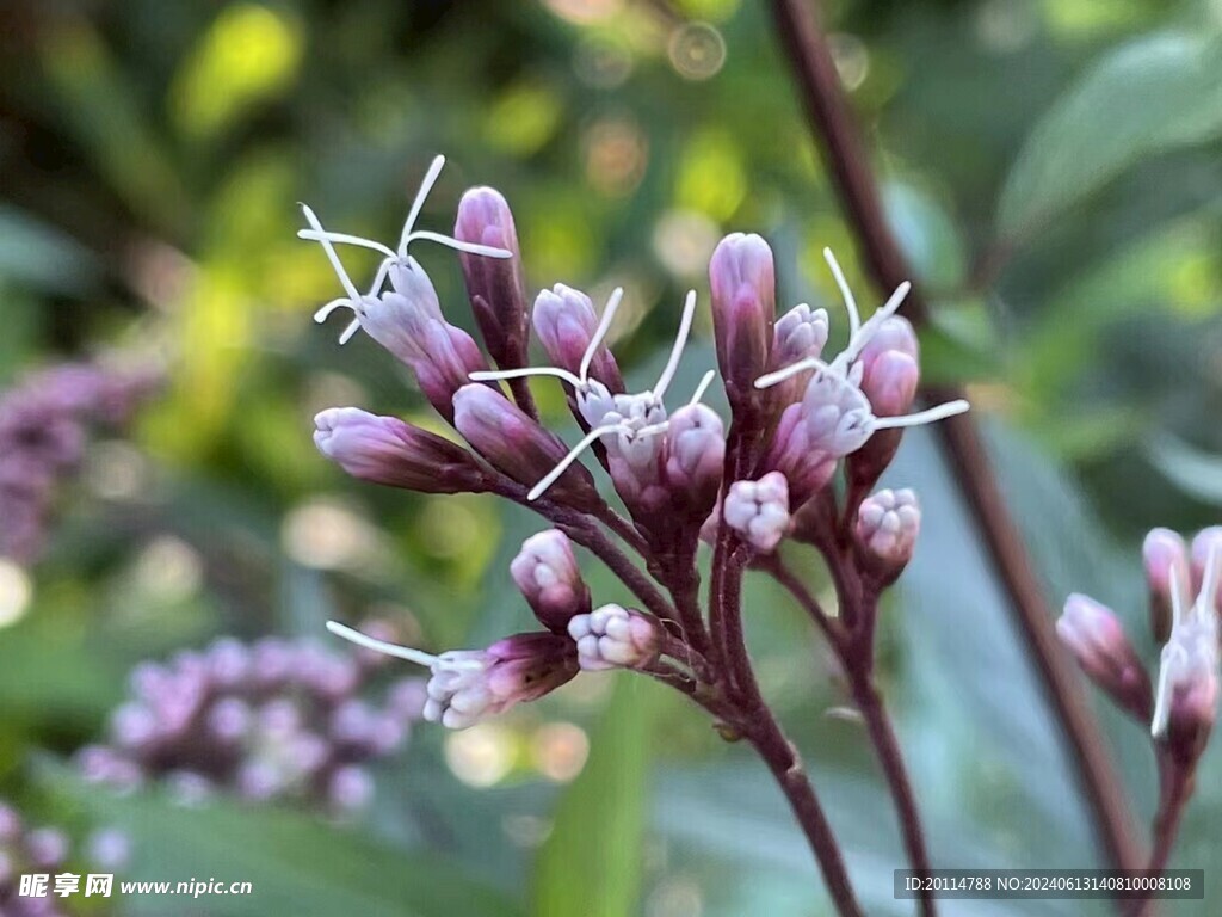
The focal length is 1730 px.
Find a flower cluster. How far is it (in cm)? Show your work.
Location: (630, 450)
Edge pixels: (318, 416), (914, 499)
Span in the image = sqrt((914 - 318)^2 + (499 - 416)^2) = 602 px
Real span: about 2.0 cm
Depth = focal length * real span / span in the image = 1730 * 2.0 / 602 = 5.7 cm
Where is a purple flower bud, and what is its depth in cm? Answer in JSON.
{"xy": [486, 672], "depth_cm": 5.6}
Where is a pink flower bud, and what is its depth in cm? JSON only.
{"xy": [494, 275], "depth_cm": 6.1}
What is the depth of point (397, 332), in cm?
6.0
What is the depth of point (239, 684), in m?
0.091
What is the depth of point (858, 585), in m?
0.062
